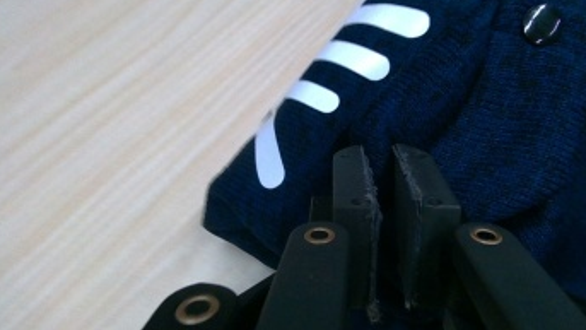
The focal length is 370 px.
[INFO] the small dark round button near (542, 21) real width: 1.1 centimeters
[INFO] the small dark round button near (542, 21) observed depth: 11.6 centimeters
